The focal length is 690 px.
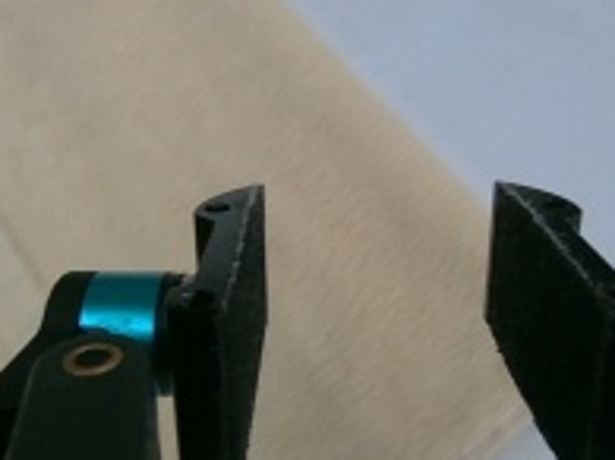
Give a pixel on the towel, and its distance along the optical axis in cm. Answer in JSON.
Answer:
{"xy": [36, 77], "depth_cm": 25.5}

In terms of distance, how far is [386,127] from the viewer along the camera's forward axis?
0.793ft

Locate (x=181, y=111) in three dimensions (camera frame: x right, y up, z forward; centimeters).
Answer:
(-4.5, 4.3, 24.6)

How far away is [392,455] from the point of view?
18.9cm

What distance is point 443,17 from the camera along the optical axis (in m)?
0.268

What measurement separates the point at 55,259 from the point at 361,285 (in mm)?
97

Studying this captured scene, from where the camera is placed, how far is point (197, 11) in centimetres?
27.0

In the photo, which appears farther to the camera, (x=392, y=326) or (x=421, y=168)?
(x=421, y=168)

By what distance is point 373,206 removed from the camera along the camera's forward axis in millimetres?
227

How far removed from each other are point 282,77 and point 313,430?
12.9 centimetres

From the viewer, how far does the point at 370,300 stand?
0.692 ft

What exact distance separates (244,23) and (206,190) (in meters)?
0.077

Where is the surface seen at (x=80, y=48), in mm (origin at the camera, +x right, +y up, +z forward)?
(-87, 70, 261)

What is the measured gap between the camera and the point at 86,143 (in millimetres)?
240

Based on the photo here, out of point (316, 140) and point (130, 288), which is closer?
point (130, 288)

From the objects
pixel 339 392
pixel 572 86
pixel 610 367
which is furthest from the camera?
pixel 572 86

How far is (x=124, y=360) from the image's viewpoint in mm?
68
